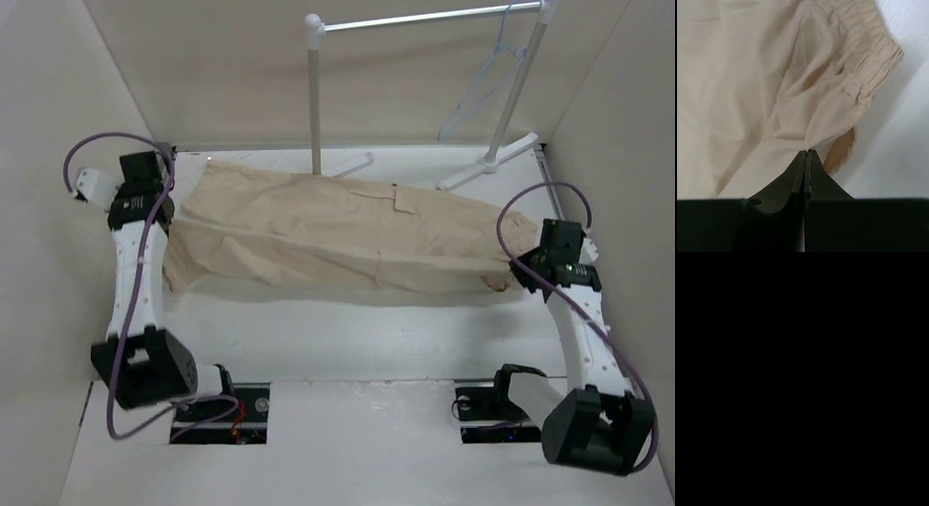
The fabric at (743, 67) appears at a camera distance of 0.27 metres.
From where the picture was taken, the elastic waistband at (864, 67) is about 0.21 metres away.
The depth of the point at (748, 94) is 0.28 metres.
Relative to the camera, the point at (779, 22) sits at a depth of 0.24 metres.
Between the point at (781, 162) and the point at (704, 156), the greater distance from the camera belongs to the point at (704, 156).
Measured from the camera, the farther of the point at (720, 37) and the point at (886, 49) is the point at (720, 37).
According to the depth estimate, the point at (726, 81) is 0.29 metres from the camera.
